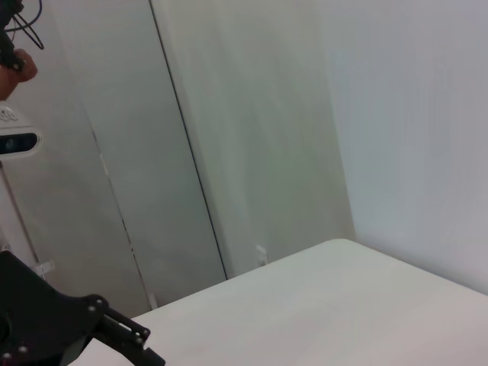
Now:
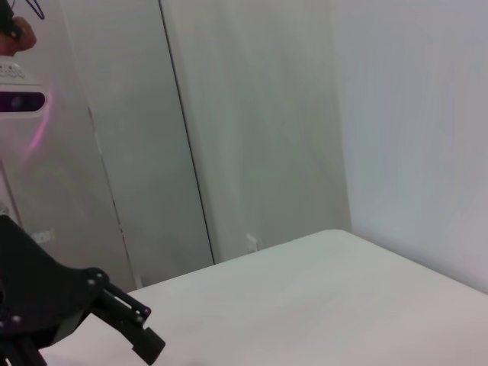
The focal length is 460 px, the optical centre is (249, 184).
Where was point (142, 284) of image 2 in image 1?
[156, 303]
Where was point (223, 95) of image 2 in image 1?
[223, 110]
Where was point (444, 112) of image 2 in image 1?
[432, 119]
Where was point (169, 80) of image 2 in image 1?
[170, 98]
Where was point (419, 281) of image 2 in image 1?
[422, 287]
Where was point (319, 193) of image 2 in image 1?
[323, 202]
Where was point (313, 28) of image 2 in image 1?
[303, 41]
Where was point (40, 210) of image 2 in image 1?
[51, 235]
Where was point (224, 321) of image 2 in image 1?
[230, 339]
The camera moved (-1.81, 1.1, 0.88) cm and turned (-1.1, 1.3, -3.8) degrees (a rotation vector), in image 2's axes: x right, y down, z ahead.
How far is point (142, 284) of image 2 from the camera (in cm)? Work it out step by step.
Match in image 1: (156, 303)
Lens distortion: small
Corrected for the turn = (156, 303) rotated by (1.1, -1.3, 3.8) degrees = (138, 287)
Parallax in x = 138 - 142 = -4 px, too small to triangulate
Estimated depth ~ 191.9 cm
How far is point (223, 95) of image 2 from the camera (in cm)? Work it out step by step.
Match in image 1: (223, 110)
Lens distortion: small
Corrected for the turn = (223, 110) rotated by (1.1, -1.3, 3.8) degrees = (218, 99)
Parallax in x = 218 - 223 = -5 px, too small to triangulate
Estimated depth ~ 140.7 cm
